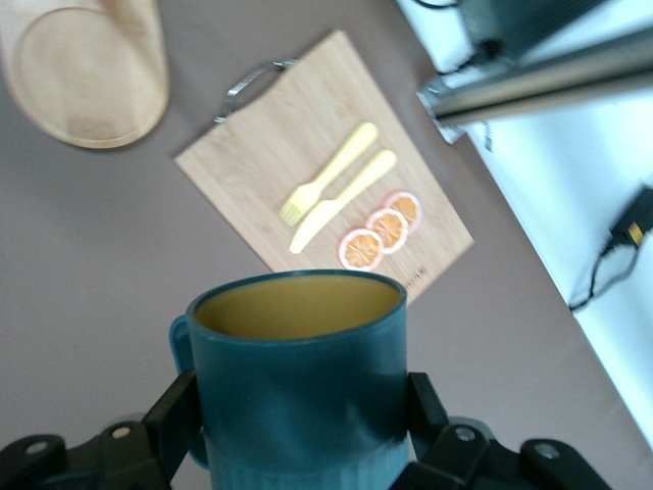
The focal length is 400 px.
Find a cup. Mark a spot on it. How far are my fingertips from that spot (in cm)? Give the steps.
Where the fingertips would meet: pixel (304, 399), depth ≈ 16.4 cm
Cup: pixel (296, 354), depth ≈ 10.8 cm
Ahead = object depth - fingertip depth = 10.8 - 16.4 = -5.6 cm
Right of the fingertips ≈ 0.1 cm
Down from the fingertips ≈ -3.4 cm
Straight-line distance = sqrt(ahead^2 + right^2 + down^2) = sqrt((-5.6)^2 + 0.1^2 + (-3.4)^2) = 6.6 cm
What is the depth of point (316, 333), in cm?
17.4
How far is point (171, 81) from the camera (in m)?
0.413
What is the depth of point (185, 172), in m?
0.428
